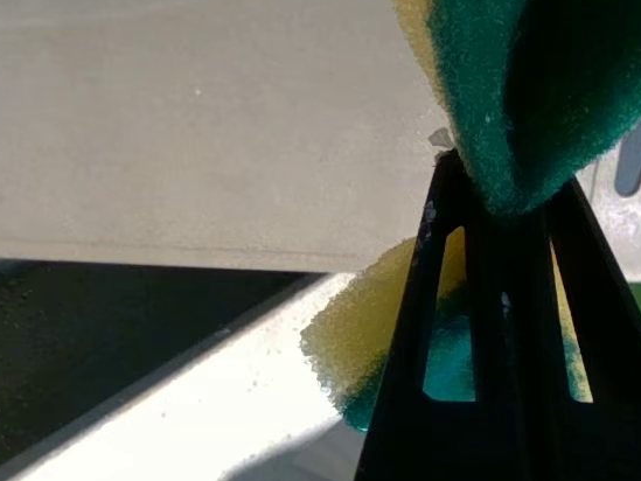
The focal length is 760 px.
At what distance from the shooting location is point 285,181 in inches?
14.54

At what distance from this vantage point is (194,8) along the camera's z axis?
35.0 cm

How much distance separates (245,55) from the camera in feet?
1.169

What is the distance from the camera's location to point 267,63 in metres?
0.358

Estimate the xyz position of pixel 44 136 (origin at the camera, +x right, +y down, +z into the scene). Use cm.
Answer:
(-12.0, -4.7, 35.5)

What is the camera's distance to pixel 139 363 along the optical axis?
0.442 m

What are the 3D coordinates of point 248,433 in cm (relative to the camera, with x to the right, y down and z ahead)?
(-3.9, 11.0, 45.0)

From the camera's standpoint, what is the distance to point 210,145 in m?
0.362

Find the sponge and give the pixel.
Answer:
(554,14)

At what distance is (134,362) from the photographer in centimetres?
44.3

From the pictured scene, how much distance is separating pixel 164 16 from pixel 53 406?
21.1 centimetres

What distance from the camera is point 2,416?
42.2 cm

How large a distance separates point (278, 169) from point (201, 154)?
3.6 cm
